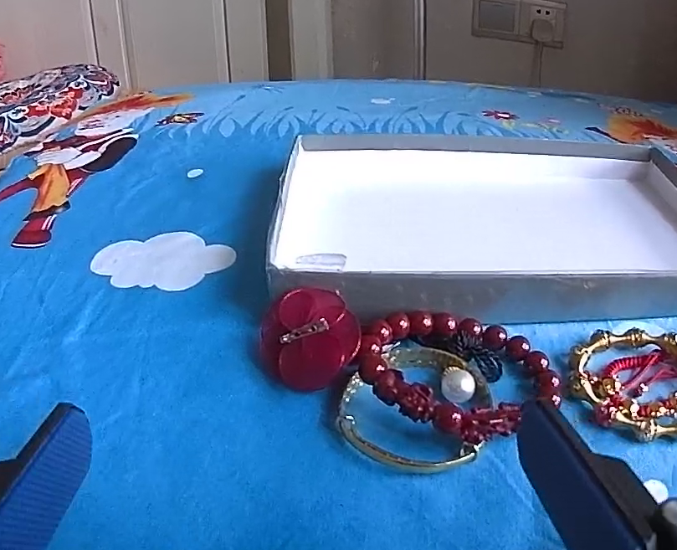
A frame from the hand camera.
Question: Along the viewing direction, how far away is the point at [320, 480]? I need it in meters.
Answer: approximately 0.174 m

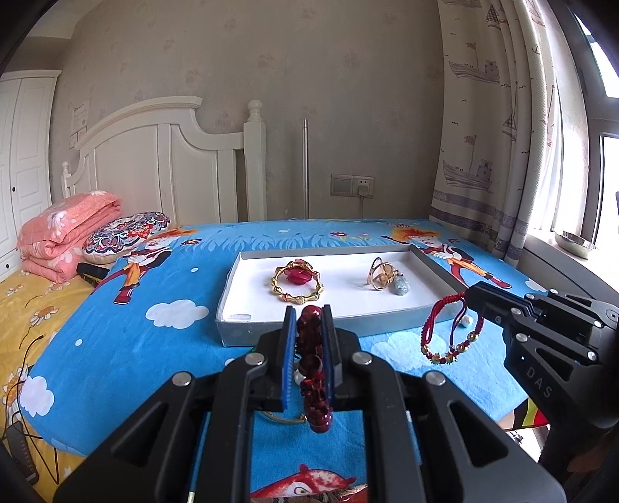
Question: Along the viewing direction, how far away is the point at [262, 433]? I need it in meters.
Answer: approximately 0.134 m

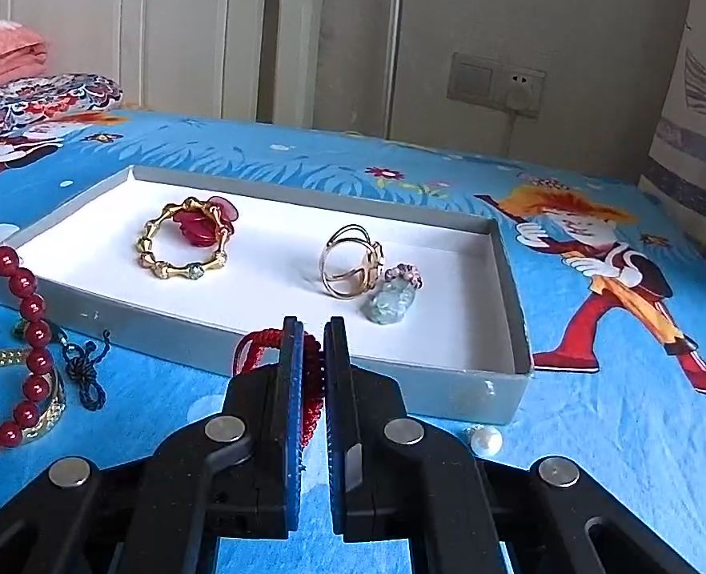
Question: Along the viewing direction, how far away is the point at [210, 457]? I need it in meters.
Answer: approximately 0.071 m

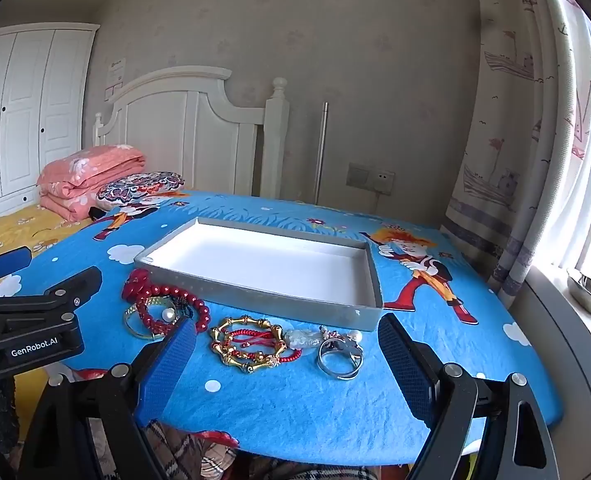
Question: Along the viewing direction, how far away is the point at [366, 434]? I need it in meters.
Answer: approximately 0.140 m

